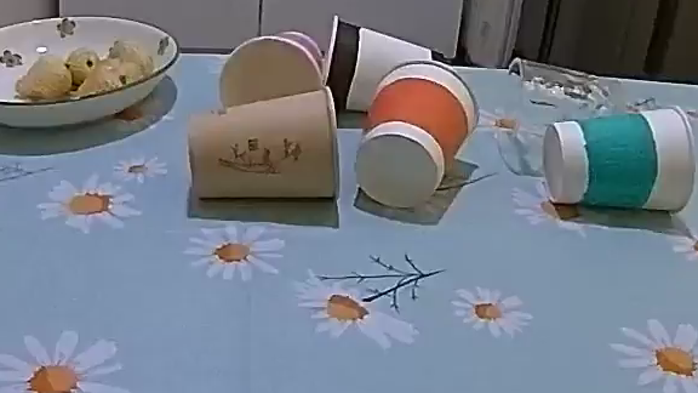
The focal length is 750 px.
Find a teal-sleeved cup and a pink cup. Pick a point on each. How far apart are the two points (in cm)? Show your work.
Teal-sleeved cup: at (618, 158), depth ≈ 47.4 cm
Pink cup: at (273, 67), depth ≈ 51.3 cm
Offset across the image ≈ 24.1 cm
Depth offset = 51.3 − 47.4 = 3.9 cm
Distance = √(offset across the image² + depth offset²) = √(24.1² + 3.9²) = 24.4 cm
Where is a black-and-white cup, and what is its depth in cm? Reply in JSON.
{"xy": [373, 61], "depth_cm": 55.7}
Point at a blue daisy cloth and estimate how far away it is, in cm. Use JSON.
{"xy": [295, 343], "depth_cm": 34.7}
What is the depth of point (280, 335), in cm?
35.2
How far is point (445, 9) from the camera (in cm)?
183.3
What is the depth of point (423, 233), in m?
0.452
